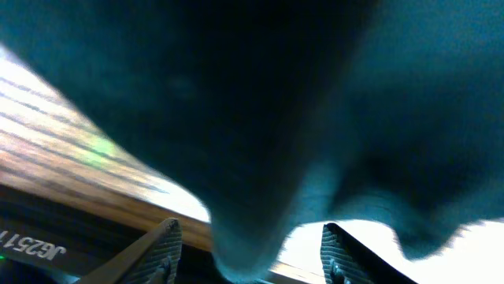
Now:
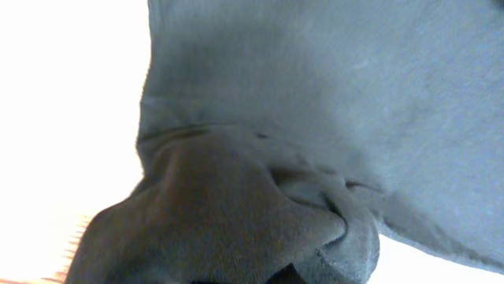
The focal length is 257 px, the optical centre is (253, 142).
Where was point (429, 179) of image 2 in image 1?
out of view
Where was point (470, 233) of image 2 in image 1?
out of view
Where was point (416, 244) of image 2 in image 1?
out of view
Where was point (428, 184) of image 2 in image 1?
out of view
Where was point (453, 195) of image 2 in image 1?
out of view
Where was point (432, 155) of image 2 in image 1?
out of view
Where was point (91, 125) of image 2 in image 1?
out of view
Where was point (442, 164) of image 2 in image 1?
out of view
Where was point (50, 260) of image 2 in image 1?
out of view
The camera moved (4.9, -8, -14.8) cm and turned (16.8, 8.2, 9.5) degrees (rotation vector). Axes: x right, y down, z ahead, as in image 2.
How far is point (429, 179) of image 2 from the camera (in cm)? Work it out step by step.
In image 1: out of view, so can't triangulate
Depth ≈ 25.3 cm
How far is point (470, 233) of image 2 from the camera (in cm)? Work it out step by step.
In image 1: out of view, so can't triangulate
Depth ≈ 27.2 cm
